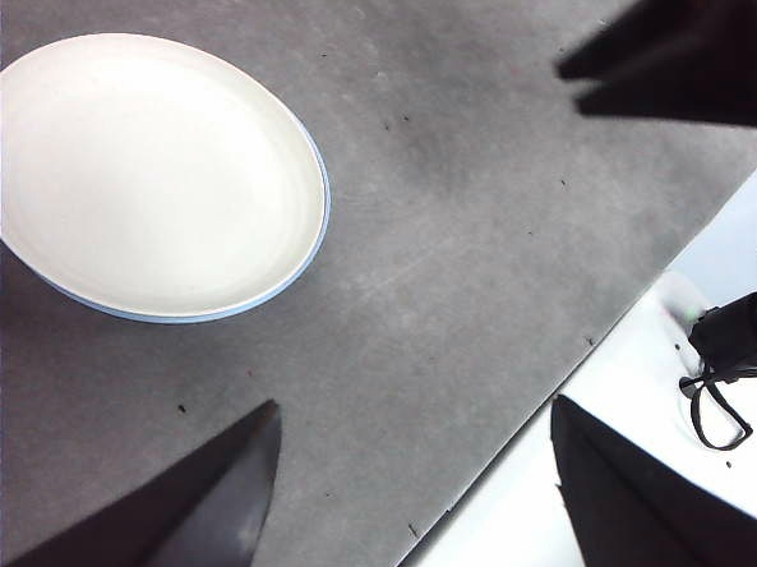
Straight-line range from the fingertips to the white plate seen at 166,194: 27.3 centimetres.
